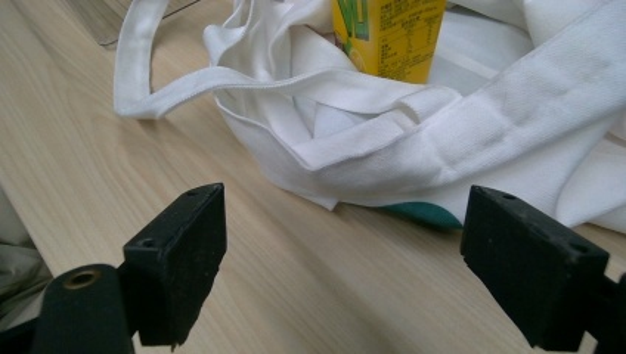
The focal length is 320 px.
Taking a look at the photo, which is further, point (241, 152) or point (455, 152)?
point (241, 152)

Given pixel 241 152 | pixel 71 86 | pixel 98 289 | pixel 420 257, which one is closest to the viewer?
pixel 98 289

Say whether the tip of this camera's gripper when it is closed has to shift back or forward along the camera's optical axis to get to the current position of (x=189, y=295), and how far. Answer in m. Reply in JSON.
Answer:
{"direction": "back", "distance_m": 0.038}

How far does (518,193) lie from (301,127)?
116 millimetres

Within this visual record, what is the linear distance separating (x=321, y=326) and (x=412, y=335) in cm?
4.2

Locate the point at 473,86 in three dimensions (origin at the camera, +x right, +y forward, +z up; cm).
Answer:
(11.0, 21.8, 6.3)

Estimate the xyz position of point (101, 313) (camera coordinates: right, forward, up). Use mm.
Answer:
(-35, 52, -22)

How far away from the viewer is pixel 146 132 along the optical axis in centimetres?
22.0

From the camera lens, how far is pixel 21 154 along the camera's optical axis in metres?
0.217

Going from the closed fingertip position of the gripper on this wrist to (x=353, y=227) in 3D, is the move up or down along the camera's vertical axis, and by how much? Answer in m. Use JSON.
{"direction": "down", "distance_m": 0.019}

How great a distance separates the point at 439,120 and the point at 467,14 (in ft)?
0.556

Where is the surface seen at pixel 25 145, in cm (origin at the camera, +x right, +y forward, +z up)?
(-19.9, 22.1, 2.3)

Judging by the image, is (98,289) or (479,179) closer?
(98,289)

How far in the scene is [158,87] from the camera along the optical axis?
9.55 inches

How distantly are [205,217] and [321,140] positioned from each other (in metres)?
0.092

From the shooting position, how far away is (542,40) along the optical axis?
0.641 feet

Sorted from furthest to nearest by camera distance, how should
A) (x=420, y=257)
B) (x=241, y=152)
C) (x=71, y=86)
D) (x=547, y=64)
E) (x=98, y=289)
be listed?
1. (x=71, y=86)
2. (x=241, y=152)
3. (x=420, y=257)
4. (x=547, y=64)
5. (x=98, y=289)

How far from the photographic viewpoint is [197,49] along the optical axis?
263 millimetres

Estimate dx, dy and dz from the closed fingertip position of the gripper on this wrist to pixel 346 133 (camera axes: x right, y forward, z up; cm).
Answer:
(0.8, 4.7, 3.0)

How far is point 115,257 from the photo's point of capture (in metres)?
0.174

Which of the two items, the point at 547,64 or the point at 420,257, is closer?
the point at 547,64

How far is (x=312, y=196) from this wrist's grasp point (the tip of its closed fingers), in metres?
0.058

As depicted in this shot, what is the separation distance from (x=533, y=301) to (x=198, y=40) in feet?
0.931

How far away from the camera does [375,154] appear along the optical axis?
5.30 inches

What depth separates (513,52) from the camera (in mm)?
233

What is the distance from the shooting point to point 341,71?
178 millimetres

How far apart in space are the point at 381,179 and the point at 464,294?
72mm
